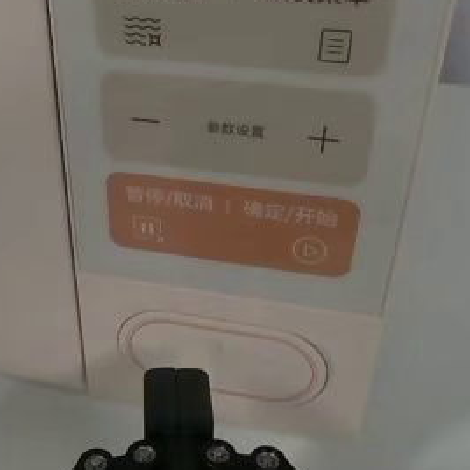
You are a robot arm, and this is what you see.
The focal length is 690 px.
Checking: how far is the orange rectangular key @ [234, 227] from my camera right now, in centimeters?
17 centimeters
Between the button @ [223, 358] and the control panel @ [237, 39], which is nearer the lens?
The control panel
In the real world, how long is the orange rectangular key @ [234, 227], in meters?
0.06 meters
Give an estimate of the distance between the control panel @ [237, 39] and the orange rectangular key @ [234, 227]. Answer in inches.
2 inches
